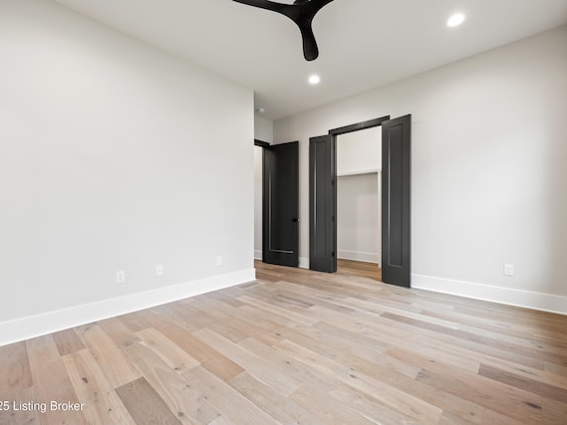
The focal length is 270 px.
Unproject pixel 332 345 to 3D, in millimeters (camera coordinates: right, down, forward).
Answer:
(379, 1029, 2059)

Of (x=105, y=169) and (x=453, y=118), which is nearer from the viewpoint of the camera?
(x=105, y=169)

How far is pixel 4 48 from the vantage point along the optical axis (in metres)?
2.23

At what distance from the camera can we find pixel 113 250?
9.08 ft

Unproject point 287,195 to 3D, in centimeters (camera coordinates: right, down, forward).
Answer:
(8, -32, 514)

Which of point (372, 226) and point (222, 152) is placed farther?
point (372, 226)

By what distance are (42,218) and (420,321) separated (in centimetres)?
348

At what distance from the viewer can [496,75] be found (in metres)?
2.99

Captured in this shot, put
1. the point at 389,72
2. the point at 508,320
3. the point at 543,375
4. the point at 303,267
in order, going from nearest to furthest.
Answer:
the point at 543,375 < the point at 508,320 < the point at 389,72 < the point at 303,267

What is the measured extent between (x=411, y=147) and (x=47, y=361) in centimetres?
425

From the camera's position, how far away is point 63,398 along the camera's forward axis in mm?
1539

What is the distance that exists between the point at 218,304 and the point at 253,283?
0.91 metres

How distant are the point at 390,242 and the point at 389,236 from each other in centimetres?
9

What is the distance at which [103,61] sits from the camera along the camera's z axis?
2729 millimetres

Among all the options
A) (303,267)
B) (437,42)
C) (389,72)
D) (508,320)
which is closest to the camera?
(508,320)

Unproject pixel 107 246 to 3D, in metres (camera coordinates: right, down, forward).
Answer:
(-1.75, 0.34, 2.73)

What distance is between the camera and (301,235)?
5011 mm

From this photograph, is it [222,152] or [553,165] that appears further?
[222,152]

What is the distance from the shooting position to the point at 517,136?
2.86m

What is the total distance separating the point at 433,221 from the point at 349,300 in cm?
154

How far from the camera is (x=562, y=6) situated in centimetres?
236

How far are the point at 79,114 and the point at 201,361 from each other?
8.10 ft

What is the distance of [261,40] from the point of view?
9.57 feet
